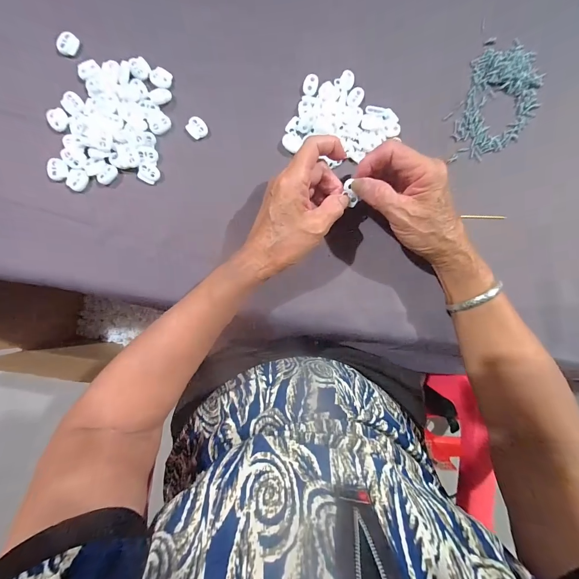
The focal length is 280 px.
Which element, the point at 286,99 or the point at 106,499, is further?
the point at 286,99

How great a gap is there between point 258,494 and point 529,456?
0.28m

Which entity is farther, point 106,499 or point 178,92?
point 178,92

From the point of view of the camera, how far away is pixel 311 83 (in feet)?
1.01

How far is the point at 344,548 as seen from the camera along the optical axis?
0.579ft

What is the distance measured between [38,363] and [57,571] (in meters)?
0.76

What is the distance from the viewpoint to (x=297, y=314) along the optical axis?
12.59 inches

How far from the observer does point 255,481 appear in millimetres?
208

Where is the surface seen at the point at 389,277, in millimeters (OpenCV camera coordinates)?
(117, -14, 330)

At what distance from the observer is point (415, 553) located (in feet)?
0.60

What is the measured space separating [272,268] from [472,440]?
1.145ft

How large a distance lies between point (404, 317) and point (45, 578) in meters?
0.33

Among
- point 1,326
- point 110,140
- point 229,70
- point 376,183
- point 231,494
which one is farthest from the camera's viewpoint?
point 1,326

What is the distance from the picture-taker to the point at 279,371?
35.6cm

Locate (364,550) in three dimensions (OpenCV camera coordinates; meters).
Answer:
(0.047, 0.164, 0.178)

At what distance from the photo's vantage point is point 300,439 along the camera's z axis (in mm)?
262

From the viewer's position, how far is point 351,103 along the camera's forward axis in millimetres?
310

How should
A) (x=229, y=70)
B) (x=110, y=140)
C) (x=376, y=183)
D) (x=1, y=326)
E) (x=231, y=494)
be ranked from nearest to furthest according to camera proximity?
(x=231, y=494), (x=376, y=183), (x=110, y=140), (x=229, y=70), (x=1, y=326)

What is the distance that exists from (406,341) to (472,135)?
9.71 inches

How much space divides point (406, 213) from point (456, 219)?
4.7 cm

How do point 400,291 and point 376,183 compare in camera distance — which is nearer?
point 376,183

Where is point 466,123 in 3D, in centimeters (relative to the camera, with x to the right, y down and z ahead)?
(20.1, -18.9, 32.2)

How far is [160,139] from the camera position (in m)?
0.30
